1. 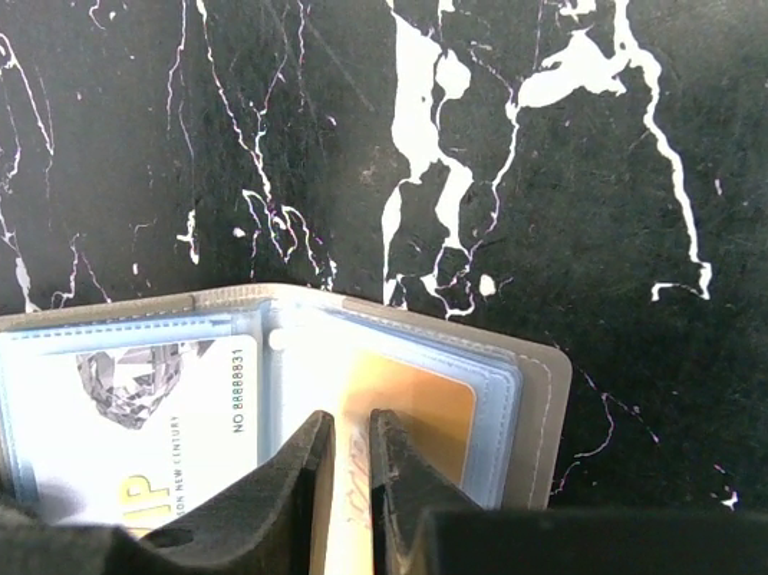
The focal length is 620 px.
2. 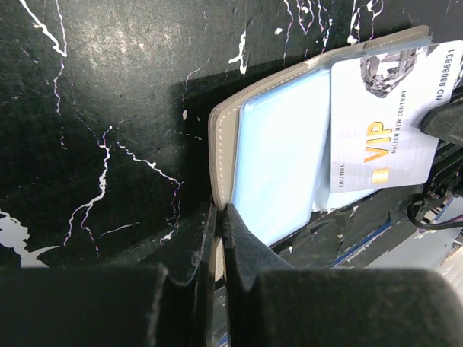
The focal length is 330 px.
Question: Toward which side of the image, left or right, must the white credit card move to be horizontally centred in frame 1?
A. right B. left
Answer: A

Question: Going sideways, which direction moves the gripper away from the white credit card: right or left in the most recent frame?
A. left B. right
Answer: A

